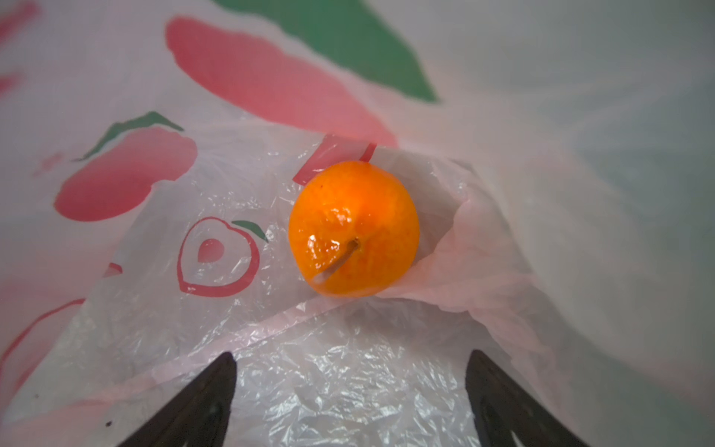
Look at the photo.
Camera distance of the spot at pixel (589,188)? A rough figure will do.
0.13 m
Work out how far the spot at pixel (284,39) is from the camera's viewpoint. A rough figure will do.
0.17 m
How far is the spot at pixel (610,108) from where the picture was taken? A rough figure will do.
0.13 m
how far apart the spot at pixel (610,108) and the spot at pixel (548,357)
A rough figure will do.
0.12 m
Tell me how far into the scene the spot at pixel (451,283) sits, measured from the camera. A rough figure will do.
0.14 m
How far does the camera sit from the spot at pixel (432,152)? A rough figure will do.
0.14 m
